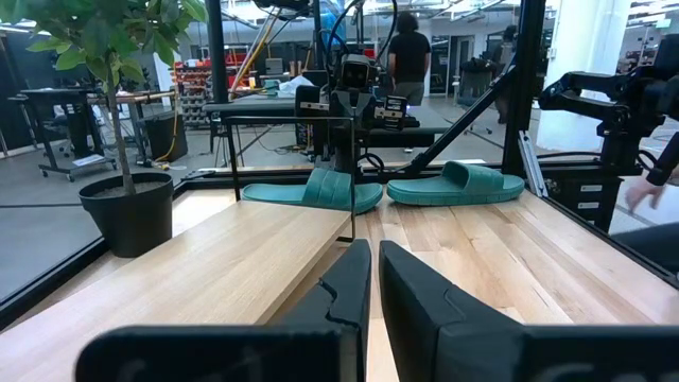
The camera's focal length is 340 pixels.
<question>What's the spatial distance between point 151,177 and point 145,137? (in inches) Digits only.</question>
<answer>136.7</answer>
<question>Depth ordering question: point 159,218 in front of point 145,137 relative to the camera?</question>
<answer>yes</answer>
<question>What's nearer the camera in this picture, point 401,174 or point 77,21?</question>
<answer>point 77,21</answer>
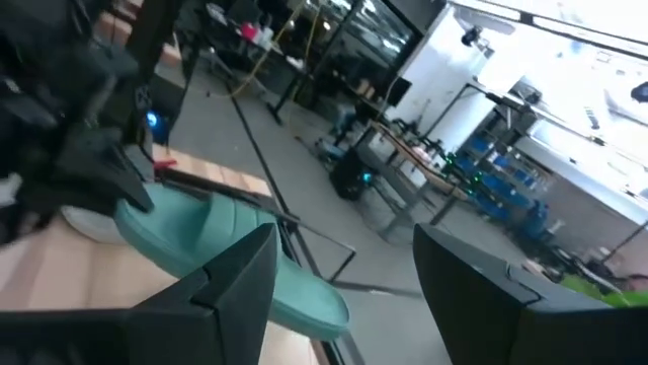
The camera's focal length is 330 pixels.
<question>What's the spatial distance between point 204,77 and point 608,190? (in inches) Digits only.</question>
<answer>211.5</answer>
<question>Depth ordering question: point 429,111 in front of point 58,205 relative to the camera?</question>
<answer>no</answer>
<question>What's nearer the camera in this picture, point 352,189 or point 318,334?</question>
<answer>point 318,334</answer>
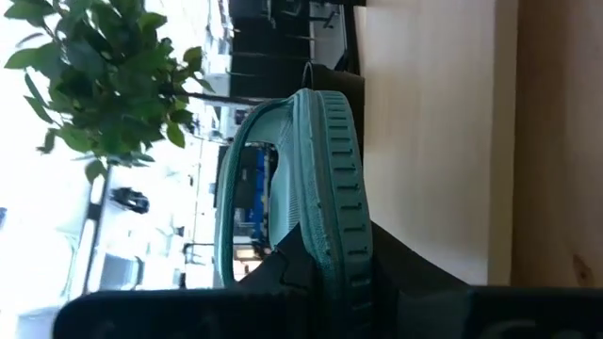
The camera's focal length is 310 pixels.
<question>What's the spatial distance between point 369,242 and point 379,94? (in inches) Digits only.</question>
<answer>9.8</answer>
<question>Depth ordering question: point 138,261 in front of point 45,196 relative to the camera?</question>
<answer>no</answer>
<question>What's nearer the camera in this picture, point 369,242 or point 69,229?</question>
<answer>point 369,242</answer>
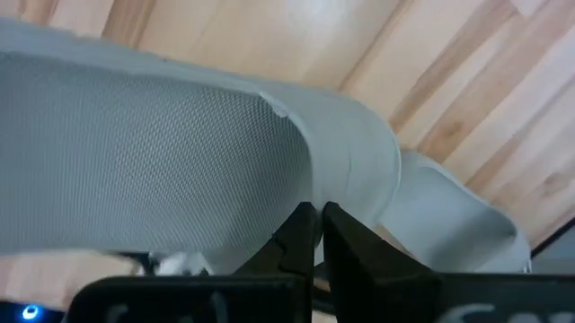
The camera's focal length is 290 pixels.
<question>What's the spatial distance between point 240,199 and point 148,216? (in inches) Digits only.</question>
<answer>1.7</answer>
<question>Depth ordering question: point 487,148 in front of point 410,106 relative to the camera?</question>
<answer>no</answer>
